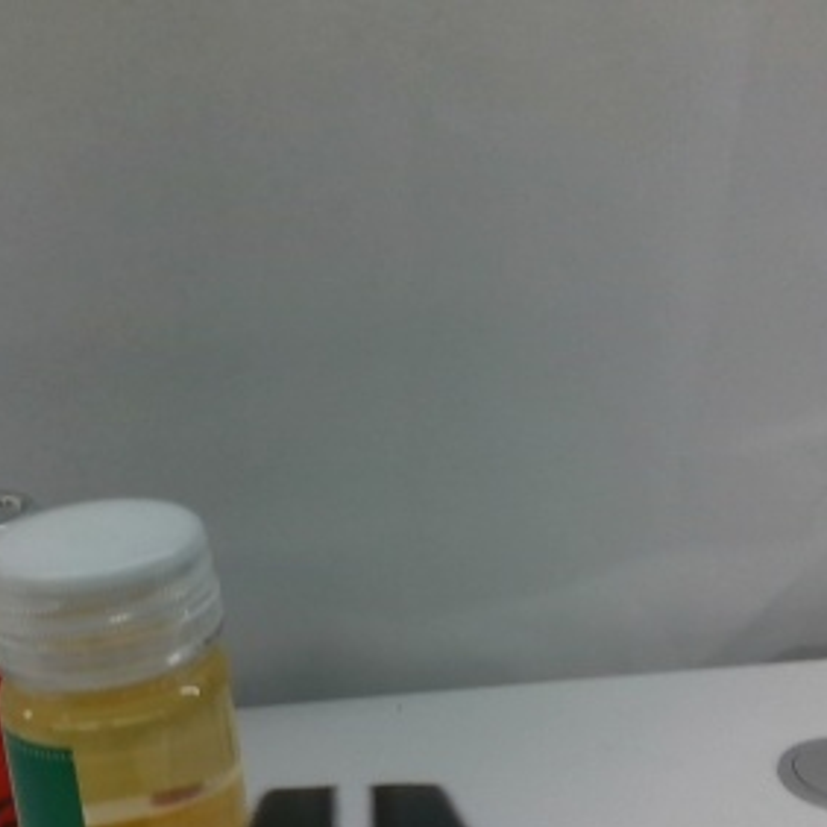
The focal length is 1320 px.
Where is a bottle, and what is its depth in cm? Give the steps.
Position in the image: (101, 599)
Edges: (14, 775), (243, 781)
Size in pixels = √((243 - 14)² + (781 - 775)²) = 229 px
Actual size ≈ 3.7 cm
Depth = focal length · actual size / size in pixels = 1320 · 3.7 / 229 = 21.3 cm
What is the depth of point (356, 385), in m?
0.59
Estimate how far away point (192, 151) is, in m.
0.55
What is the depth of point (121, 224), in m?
0.56
